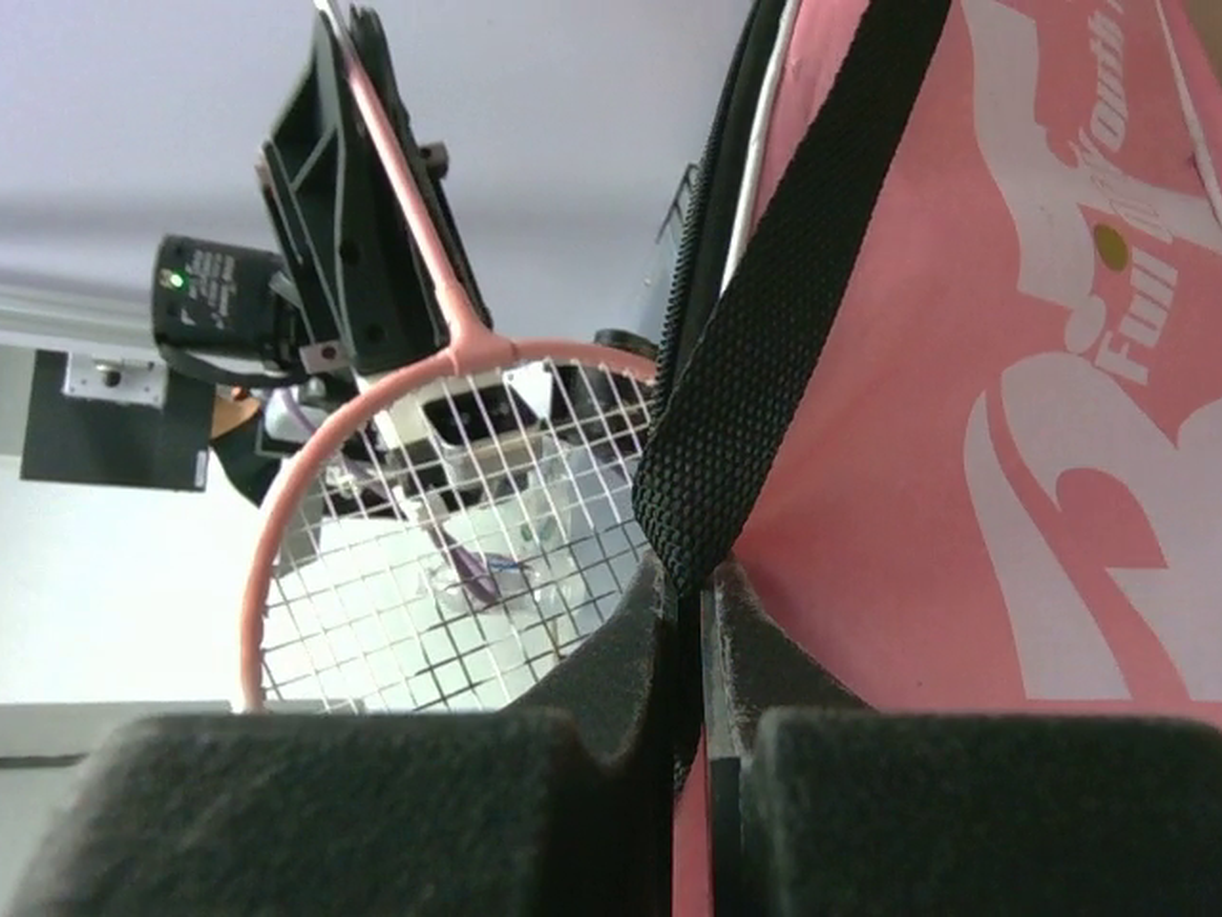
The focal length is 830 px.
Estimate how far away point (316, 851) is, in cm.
3.1
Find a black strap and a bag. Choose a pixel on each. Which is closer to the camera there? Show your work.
Black strap: at (737, 383), depth ≈ 12.7 cm
Bag: at (1070, 520), depth ≈ 18.8 cm
Compare the depths: 12.7 < 18.8
Answer: black strap
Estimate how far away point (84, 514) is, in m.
3.13
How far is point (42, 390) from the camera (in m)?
1.21
